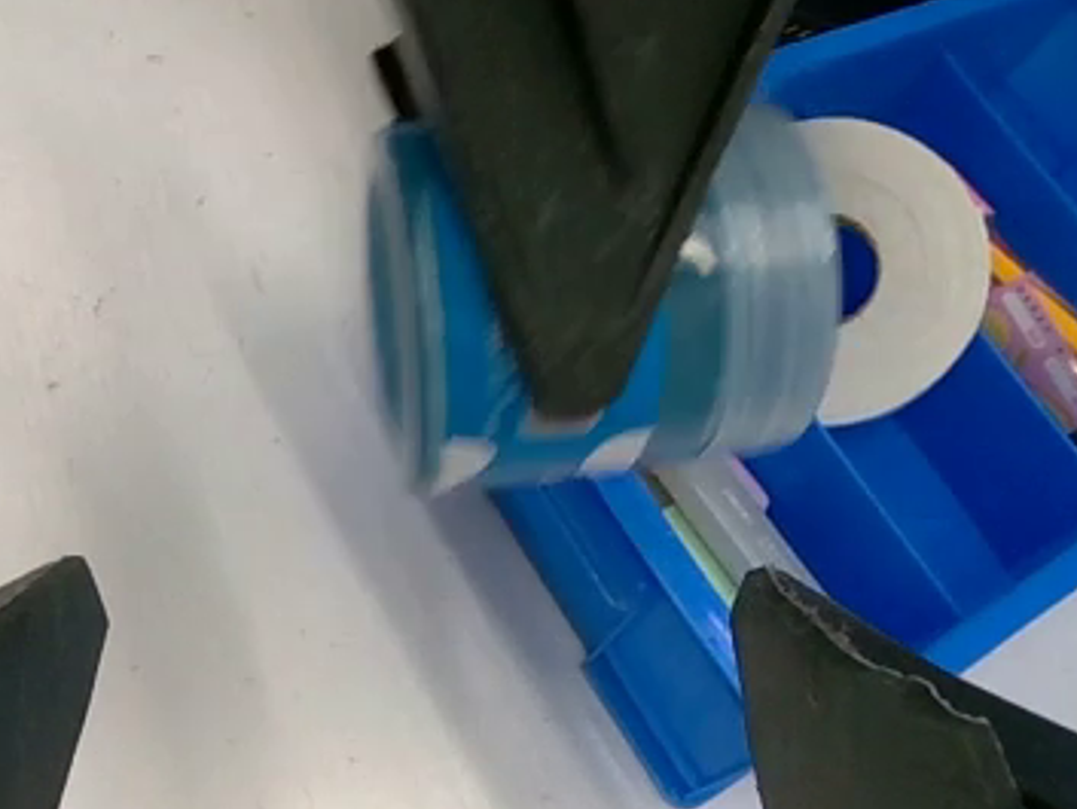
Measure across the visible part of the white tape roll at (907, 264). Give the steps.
Physical size ≈ 9.7 cm
Opposite edges: (890, 125), (911, 402)
Size in the image = √((911 - 890)² + (402 - 125)²) = 278 px
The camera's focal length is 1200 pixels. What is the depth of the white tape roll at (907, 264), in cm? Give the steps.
Depth = focal length × physical size / size in the image = 1200 × 9.7 / 278 = 41.9 cm
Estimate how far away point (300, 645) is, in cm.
36.0
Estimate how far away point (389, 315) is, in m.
0.200
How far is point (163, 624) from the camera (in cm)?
35.1
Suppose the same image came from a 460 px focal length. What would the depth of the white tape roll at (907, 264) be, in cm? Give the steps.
Depth = focal length × physical size / size in the image = 460 × 9.7 / 278 = 16.1 cm
